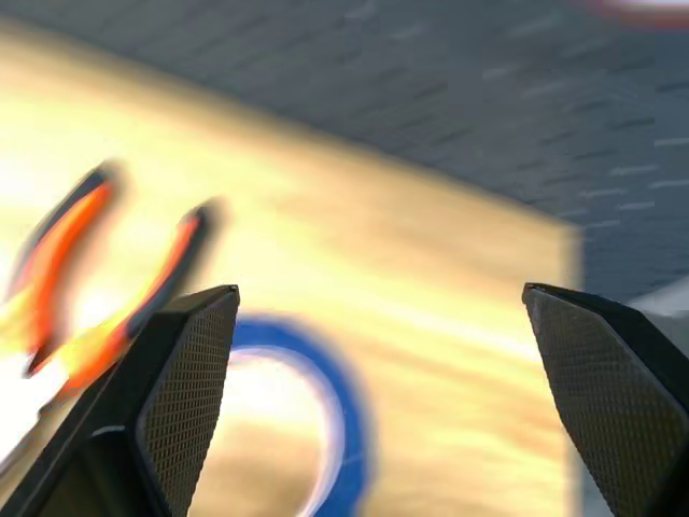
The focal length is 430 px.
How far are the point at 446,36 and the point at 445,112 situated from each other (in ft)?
0.156

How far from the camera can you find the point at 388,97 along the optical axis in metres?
0.241

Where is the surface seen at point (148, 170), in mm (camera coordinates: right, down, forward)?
(-104, -47, 229)

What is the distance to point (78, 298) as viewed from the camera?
0.626 feet

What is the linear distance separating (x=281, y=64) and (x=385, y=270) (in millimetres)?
129

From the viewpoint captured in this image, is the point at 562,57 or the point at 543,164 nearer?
the point at 562,57

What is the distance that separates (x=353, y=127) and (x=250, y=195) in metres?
0.079

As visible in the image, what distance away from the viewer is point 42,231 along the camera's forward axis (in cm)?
18.7

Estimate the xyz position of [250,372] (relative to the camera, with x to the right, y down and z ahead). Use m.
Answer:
(-0.041, 0.052, 0.194)

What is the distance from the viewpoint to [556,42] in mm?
195

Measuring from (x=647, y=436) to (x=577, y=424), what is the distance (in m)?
0.018

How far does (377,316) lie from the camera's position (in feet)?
0.742

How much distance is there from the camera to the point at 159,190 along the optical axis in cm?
22.6

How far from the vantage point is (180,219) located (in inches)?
8.74

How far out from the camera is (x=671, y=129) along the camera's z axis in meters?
0.224

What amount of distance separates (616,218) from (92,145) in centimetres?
33.8

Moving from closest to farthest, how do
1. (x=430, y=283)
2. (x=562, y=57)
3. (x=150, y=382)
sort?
(x=150, y=382)
(x=562, y=57)
(x=430, y=283)

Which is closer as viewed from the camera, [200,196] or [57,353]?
[57,353]

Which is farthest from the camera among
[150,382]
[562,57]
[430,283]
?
[430,283]

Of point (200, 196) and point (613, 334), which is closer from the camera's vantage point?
point (613, 334)

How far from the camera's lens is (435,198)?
0.911 ft

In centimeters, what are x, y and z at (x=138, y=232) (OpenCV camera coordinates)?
(-10.1, -1.3, 21.3)

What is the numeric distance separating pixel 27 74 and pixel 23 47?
0.021 m
